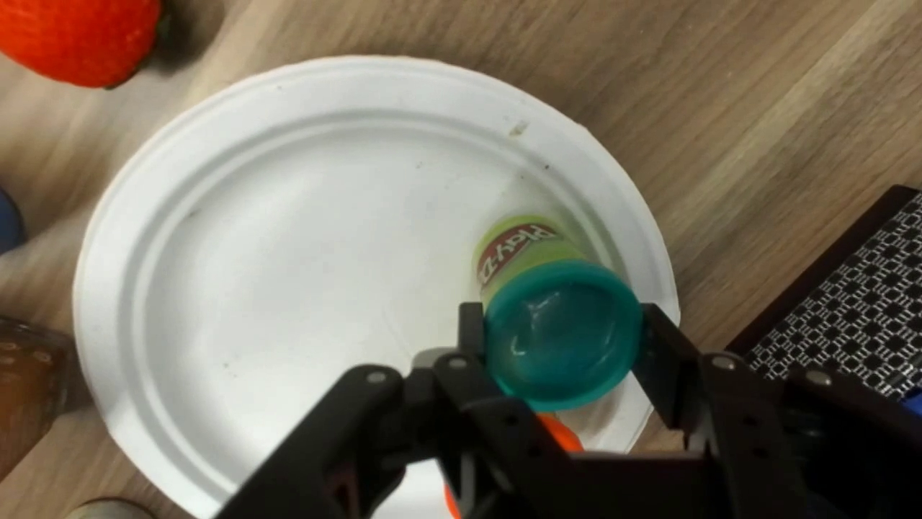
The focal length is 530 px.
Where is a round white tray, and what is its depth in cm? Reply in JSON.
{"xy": [303, 251], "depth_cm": 19.5}
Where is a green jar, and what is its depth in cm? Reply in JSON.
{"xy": [529, 248], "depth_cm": 16.7}
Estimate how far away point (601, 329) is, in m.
0.16
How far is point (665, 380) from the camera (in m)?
0.14
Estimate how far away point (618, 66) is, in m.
0.18
